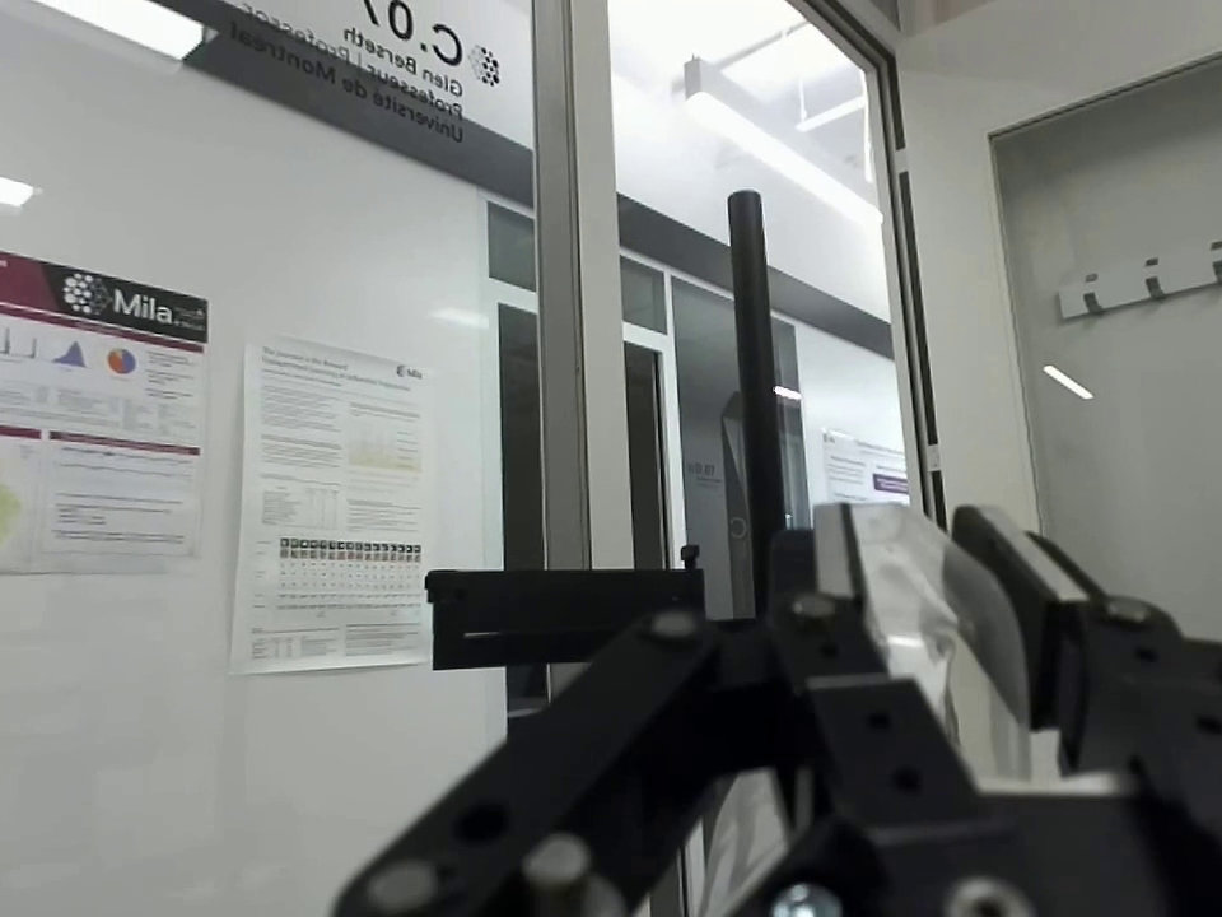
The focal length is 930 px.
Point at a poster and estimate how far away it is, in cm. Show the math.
Pixel: (60, 413)
Endpoints: (63, 266), (63, 572)
Size in the image = 572 - 266 = 306 px
Physical size ≈ 65.7 cm
Distance from the camera = focal length × physical size / size in the image = 930 × 65.7 / 306 = 199.7 cm
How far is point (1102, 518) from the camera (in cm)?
200.4
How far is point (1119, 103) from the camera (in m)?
2.07
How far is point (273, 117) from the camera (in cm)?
247.1
